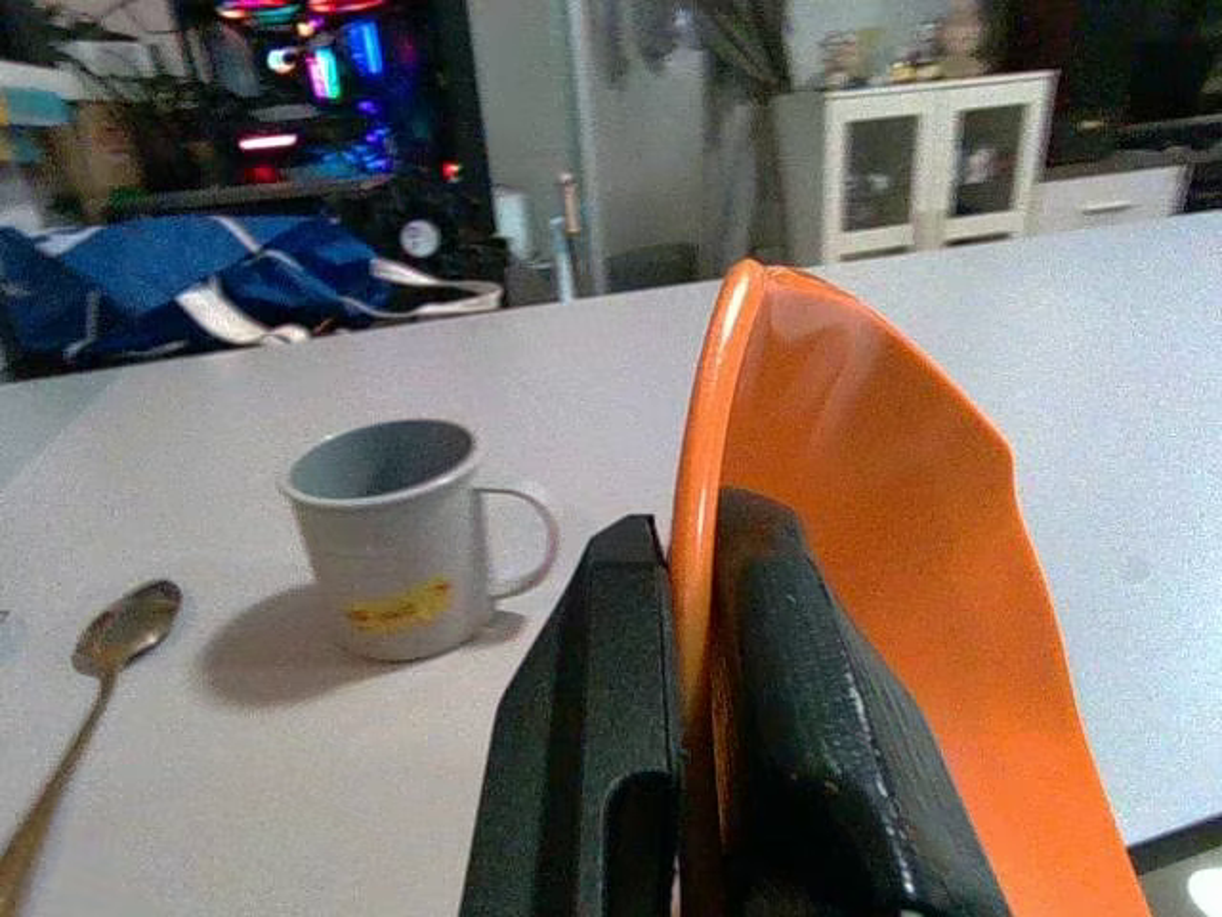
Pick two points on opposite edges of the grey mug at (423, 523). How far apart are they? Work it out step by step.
Real span ~ 10.0 cm
Opposite edges: (383, 422), (469, 639)
Apparent span = sqrt((469 - 383)**2 + (639 - 422)**2) = 233 px
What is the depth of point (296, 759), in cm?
26.8
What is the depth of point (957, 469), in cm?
17.6
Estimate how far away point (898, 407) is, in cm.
15.8
